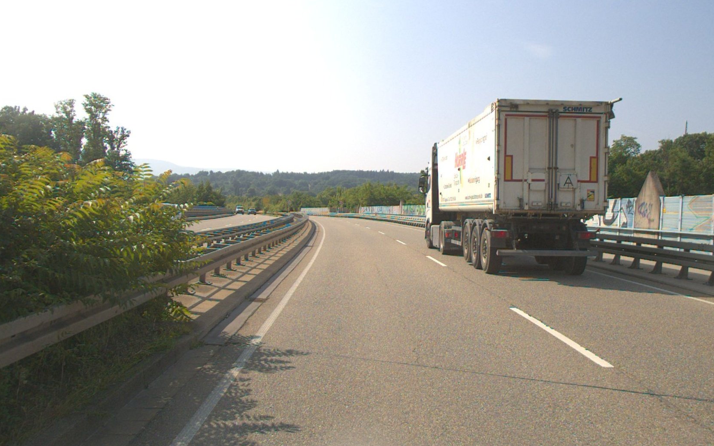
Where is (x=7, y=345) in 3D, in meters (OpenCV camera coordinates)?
(-2.31, 0.77, 4.71)

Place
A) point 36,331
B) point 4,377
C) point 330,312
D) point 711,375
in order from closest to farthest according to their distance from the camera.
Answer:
point 4,377, point 36,331, point 711,375, point 330,312

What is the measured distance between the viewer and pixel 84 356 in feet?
20.0

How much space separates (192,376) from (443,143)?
60.6 ft

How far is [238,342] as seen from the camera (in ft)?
26.1

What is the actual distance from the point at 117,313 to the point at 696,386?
5315 mm

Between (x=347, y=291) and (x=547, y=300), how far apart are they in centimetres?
358

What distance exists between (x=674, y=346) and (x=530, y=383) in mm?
2649

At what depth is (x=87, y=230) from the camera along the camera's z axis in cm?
543

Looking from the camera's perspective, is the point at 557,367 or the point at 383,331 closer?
the point at 557,367

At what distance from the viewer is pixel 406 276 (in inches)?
619

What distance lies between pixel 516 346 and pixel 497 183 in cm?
784

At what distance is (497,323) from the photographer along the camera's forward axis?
9.36m

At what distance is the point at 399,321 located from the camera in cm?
946

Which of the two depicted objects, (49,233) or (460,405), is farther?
(460,405)

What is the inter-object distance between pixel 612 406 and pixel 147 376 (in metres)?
3.83

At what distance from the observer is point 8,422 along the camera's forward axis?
460 cm

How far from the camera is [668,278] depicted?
15260mm

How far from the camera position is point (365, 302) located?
1139 cm

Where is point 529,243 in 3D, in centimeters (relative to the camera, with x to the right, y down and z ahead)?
(370, 43, 1487)

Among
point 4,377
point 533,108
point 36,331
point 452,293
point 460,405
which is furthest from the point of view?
point 533,108

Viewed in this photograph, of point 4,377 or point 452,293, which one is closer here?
point 4,377

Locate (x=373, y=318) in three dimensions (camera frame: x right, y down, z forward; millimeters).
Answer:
(237, 1286, 9838)
